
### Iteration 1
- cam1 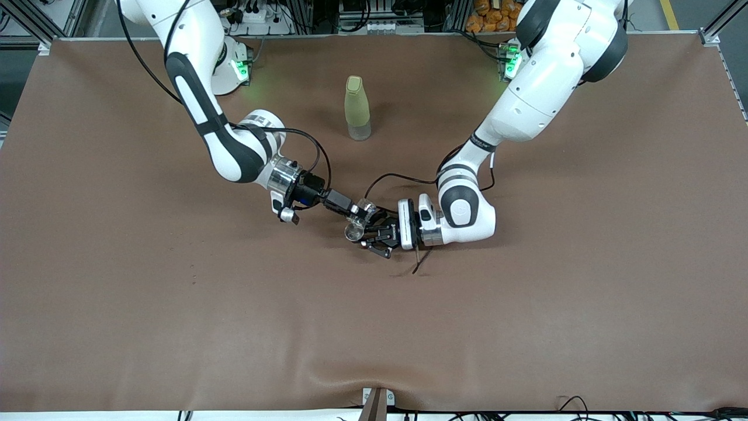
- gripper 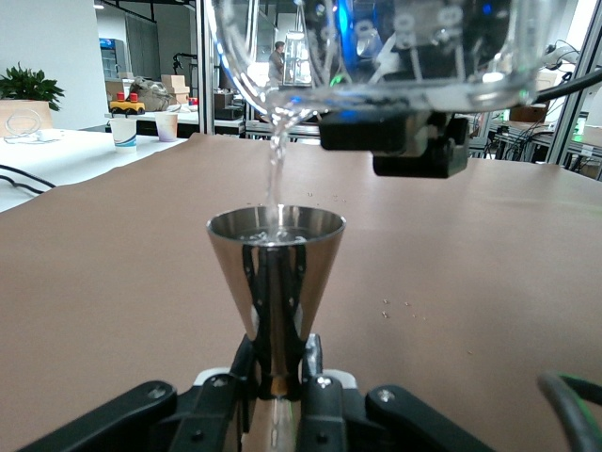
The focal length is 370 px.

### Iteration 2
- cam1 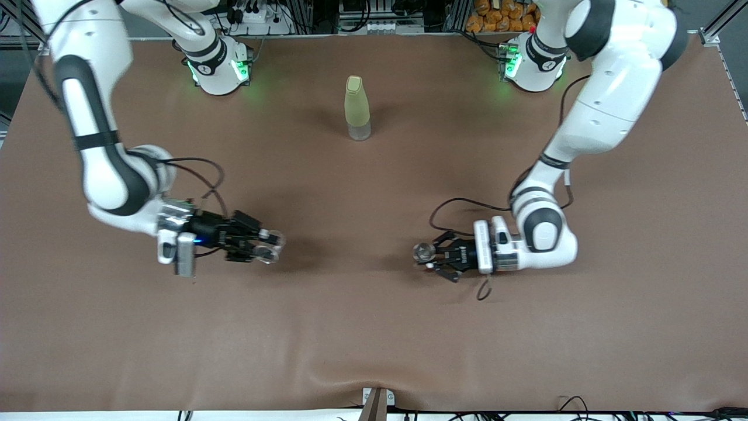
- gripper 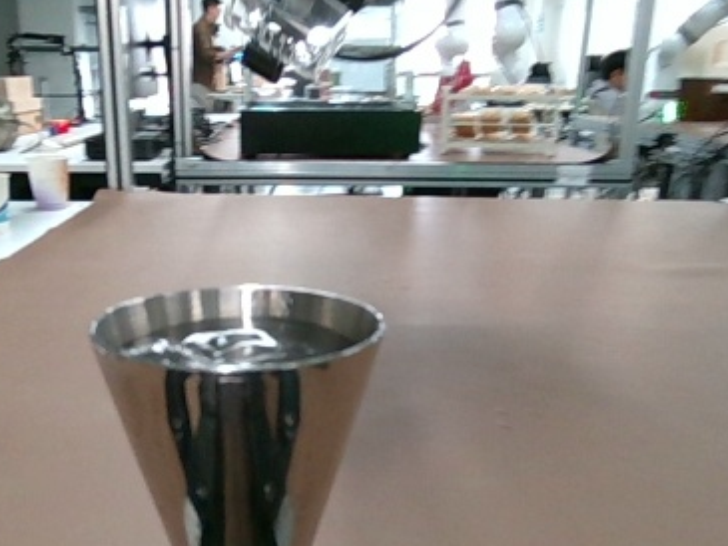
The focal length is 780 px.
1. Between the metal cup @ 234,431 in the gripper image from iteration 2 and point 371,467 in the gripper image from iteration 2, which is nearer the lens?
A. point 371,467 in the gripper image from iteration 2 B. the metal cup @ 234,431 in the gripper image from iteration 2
B
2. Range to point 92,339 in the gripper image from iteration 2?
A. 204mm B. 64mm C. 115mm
C
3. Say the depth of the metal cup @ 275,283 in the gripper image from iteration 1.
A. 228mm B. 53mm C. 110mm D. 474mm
C
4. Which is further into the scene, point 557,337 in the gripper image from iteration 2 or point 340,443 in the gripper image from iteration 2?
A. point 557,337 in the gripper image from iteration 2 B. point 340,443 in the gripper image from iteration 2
A
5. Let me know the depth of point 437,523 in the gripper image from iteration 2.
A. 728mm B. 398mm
B
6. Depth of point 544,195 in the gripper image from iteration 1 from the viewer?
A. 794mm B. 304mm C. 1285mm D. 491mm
A
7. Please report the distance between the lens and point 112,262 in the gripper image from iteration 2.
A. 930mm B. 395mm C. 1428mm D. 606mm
A
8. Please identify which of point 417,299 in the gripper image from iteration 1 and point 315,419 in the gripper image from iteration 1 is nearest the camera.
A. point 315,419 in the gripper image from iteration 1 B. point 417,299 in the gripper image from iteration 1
A
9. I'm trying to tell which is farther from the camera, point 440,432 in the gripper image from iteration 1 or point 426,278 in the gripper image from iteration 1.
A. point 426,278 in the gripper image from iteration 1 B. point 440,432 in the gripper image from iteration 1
A
